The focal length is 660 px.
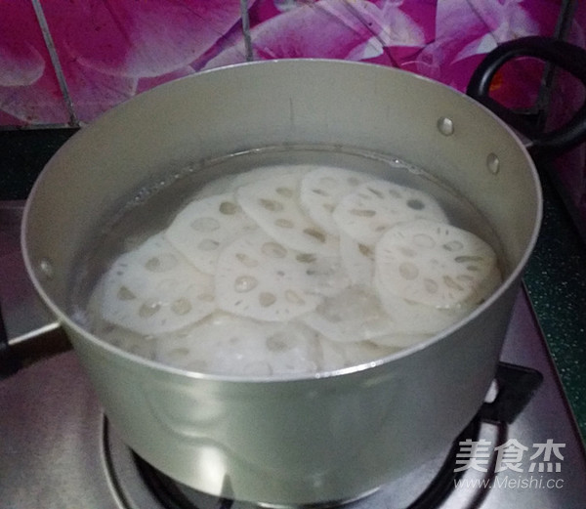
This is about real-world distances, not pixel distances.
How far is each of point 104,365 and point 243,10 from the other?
0.53 m

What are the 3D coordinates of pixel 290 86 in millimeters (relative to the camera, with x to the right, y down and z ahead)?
(-2, -160, 626)

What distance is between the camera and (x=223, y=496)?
46 cm

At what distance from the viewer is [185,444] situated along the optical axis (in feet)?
1.34

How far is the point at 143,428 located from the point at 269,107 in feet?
1.15

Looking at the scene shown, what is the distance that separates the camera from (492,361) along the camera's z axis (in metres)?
0.43

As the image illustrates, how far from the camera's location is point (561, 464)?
0.53 meters

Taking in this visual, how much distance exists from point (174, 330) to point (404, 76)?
29 centimetres

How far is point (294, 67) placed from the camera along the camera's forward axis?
0.61 meters

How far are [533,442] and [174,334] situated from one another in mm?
310

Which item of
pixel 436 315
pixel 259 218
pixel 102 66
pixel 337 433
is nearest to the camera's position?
pixel 337 433

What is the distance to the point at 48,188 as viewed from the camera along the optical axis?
0.49m

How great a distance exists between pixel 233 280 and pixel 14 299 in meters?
0.17

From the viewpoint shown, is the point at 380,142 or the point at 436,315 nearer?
the point at 436,315

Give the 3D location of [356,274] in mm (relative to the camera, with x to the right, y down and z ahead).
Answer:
(53, 16, 548)

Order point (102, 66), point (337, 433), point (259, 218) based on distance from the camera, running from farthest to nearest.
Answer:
1. point (102, 66)
2. point (259, 218)
3. point (337, 433)

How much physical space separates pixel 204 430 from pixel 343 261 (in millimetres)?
224

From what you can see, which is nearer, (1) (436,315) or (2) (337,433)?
(2) (337,433)

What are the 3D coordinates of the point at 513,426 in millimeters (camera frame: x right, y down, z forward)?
(186, 145, 555)

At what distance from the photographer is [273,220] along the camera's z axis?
0.60 m

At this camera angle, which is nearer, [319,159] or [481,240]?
[481,240]

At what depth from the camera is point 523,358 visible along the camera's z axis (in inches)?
23.7

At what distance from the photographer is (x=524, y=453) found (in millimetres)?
540
